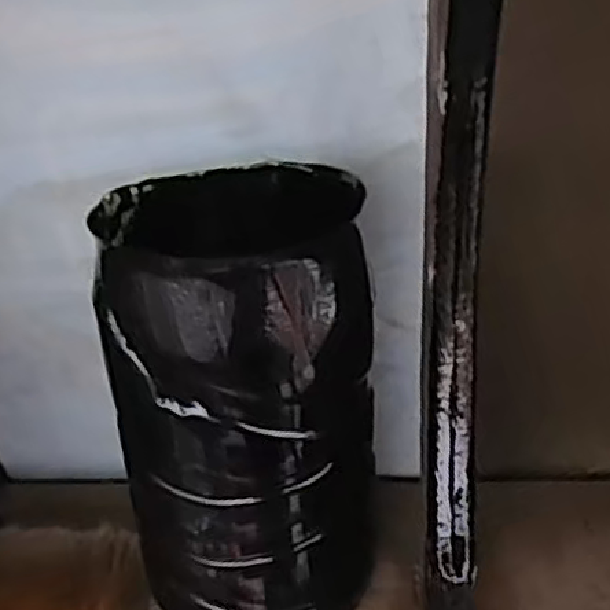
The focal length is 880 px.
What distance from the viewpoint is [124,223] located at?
28.6 cm

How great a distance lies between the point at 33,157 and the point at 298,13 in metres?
0.113

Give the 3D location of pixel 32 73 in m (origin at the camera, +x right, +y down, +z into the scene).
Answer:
(-0.098, -0.083, 0.329)

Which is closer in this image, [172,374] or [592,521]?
[172,374]

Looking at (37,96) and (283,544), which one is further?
(37,96)

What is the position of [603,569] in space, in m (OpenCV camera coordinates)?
(0.115, 0.102, 0.330)

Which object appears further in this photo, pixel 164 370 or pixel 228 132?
pixel 228 132

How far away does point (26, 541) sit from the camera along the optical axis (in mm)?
331

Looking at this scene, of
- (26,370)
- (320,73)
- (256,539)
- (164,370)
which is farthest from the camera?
(26,370)

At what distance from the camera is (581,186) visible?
34.2 centimetres

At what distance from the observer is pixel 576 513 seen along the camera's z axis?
35.7 cm

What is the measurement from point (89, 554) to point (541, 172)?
0.226m

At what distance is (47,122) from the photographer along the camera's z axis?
0.336 meters

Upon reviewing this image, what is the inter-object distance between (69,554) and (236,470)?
0.091 metres

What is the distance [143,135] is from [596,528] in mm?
236

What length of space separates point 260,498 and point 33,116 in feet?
0.541

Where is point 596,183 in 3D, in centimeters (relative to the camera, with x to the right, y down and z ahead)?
(11.2, -4.6, 34.0)

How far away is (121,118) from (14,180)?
49mm

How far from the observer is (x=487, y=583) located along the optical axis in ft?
1.073

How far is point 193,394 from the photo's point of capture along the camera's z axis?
0.250 metres

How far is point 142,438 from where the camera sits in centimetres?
27.5

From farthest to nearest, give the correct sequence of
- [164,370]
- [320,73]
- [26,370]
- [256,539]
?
[26,370]
[320,73]
[256,539]
[164,370]

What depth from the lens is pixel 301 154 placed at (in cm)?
33.9
